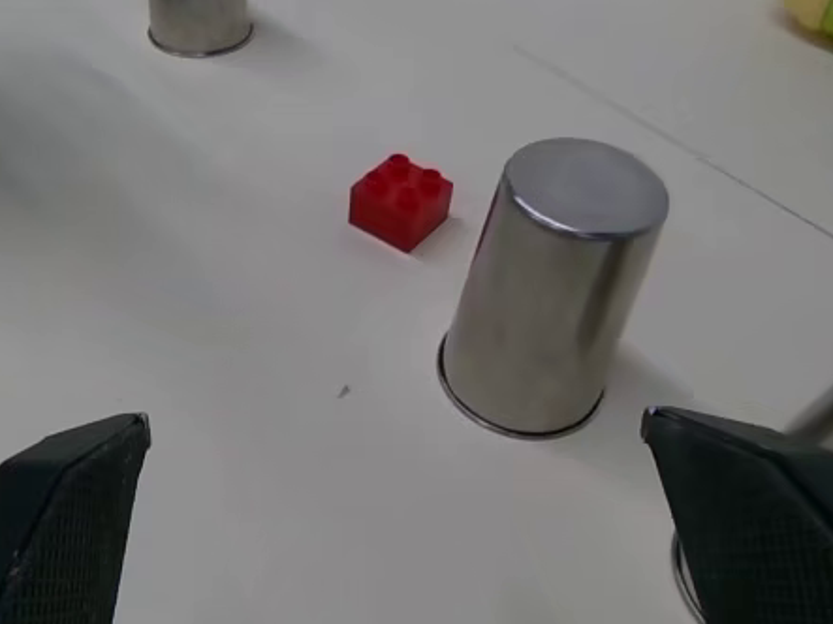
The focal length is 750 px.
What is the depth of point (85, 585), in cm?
7.7
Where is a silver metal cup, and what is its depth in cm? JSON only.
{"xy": [578, 217], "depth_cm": 19.6}
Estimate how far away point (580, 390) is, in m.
0.24
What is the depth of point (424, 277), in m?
0.29
